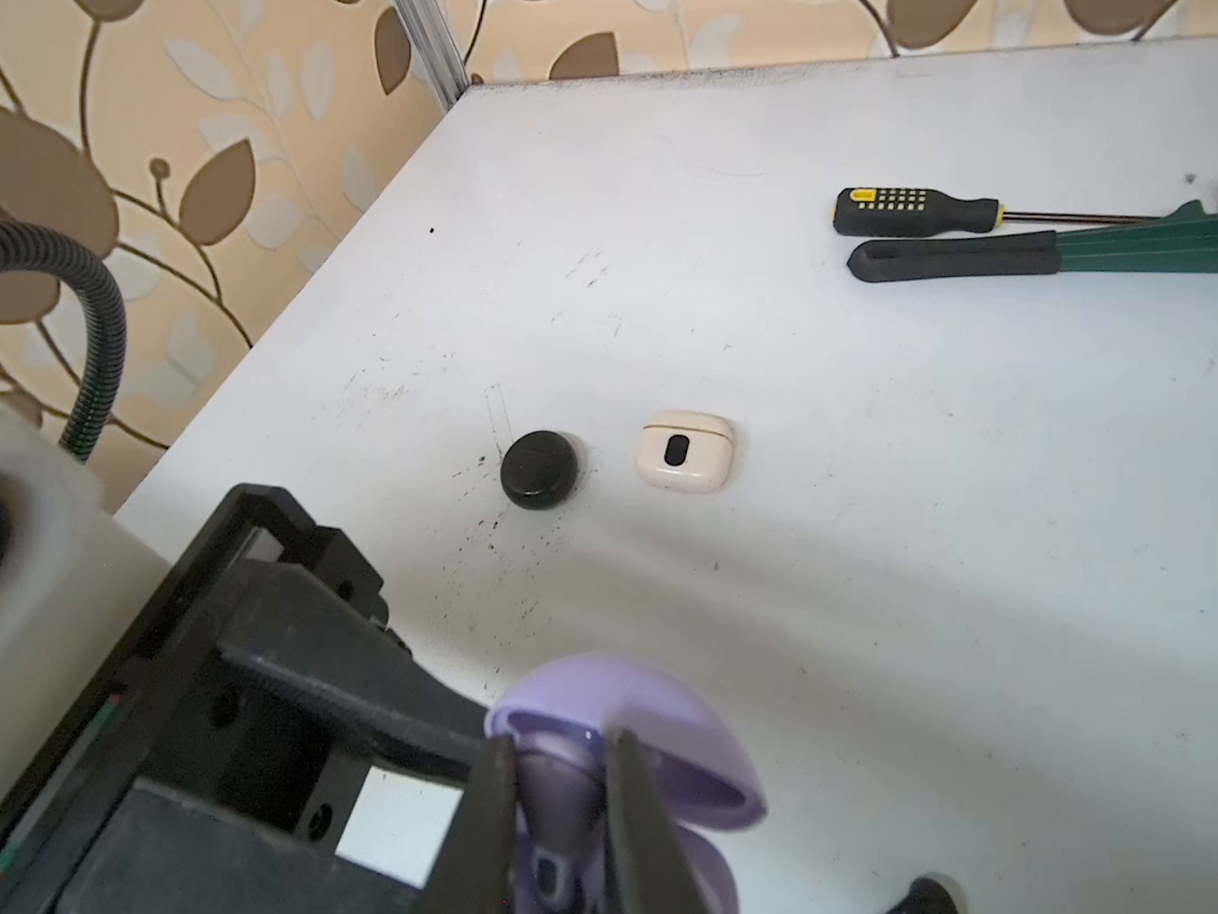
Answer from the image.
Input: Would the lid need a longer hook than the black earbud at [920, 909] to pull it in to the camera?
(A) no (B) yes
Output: (A)
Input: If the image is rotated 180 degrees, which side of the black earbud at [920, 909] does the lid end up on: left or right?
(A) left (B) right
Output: (B)
